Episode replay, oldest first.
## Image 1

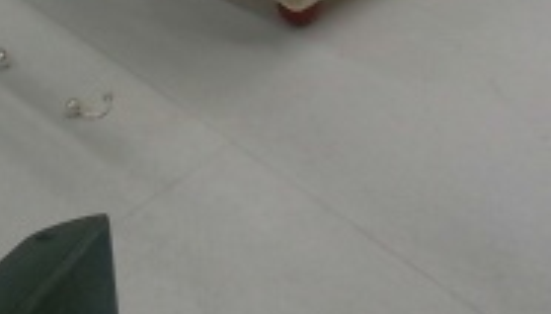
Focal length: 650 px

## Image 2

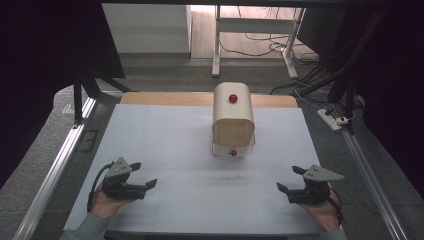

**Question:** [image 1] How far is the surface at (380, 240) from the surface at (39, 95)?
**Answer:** From the surface at (380, 240) to the surface at (39, 95) it is 0.128 m.

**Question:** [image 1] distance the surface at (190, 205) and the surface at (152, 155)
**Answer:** Measured in 3D, the distance from the surface at (190, 205) to the surface at (152, 155) is 0.025 m.

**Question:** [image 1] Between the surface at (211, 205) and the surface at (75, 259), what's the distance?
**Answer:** The distance separating the surface at (211, 205) and the surface at (75, 259) is roughly 0.111 m.

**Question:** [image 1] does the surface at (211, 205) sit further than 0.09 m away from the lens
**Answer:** Yes

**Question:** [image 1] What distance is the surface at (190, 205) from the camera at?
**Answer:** Along the camera's viewing axis, the surface at (190, 205) is 0.194 m out.

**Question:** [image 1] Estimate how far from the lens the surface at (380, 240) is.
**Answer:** The surface at (380, 240) has a depth from the camera of 0.184 m.

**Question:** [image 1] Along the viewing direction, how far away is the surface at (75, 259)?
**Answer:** The camera sees the surface at (75, 259) at a depth of 0.083 m.

